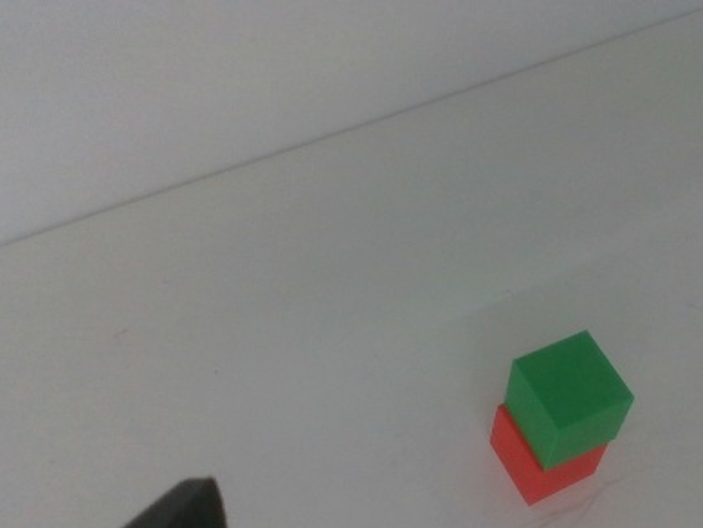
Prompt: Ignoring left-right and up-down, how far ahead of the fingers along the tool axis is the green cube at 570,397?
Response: Roughly 291 millimetres.

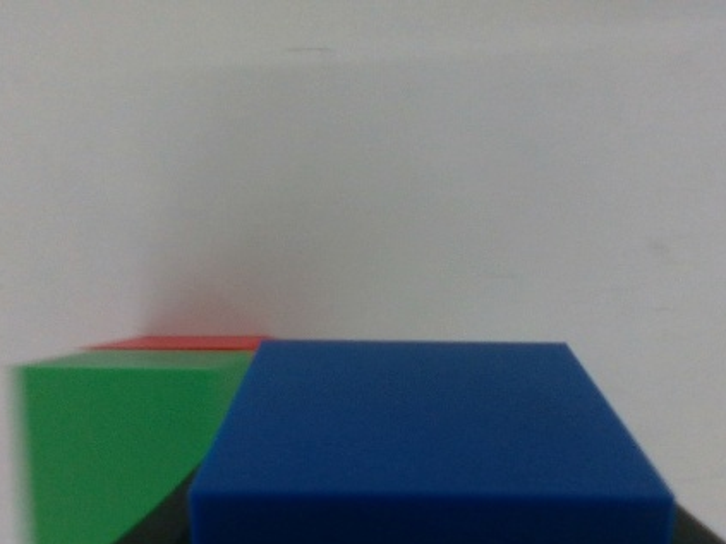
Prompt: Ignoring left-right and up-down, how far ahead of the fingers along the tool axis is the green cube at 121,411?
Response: Roughly 62 millimetres.

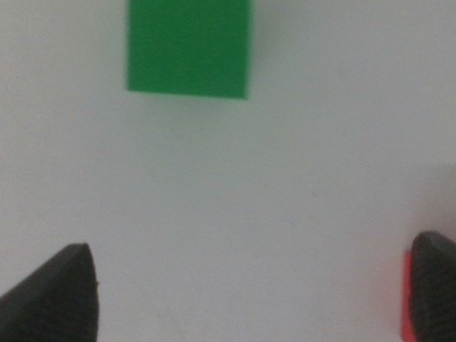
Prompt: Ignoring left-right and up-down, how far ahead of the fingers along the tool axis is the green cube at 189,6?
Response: Roughly 114 millimetres.

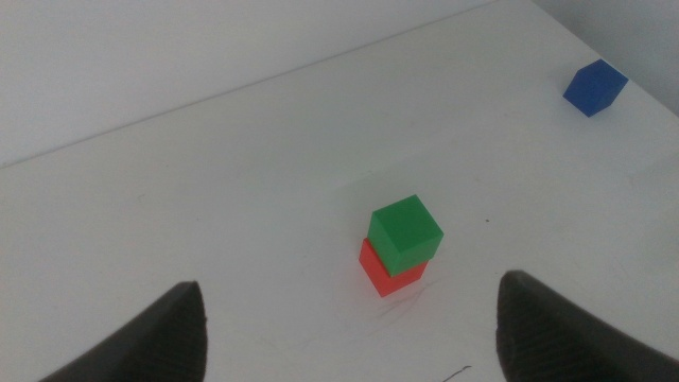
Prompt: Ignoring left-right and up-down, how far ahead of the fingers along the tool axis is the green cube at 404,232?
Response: Roughly 292 millimetres.

